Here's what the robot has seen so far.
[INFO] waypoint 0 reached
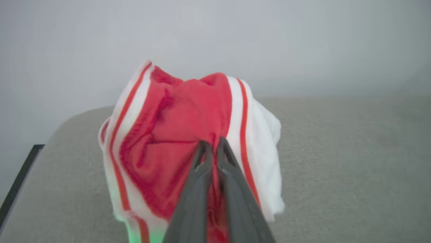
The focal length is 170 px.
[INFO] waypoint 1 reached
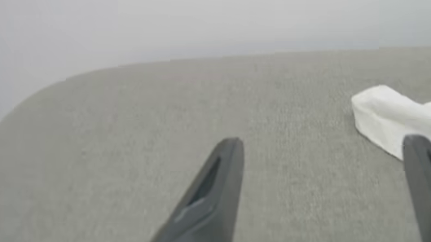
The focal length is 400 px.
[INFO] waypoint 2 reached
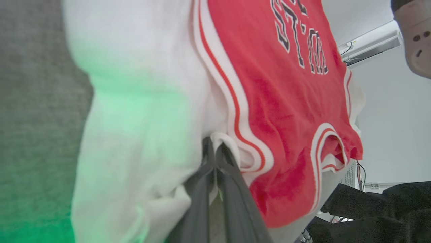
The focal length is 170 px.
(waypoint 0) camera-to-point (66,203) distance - 0.21 m
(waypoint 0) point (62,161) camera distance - 0.25 m
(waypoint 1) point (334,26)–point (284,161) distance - 0.30 m
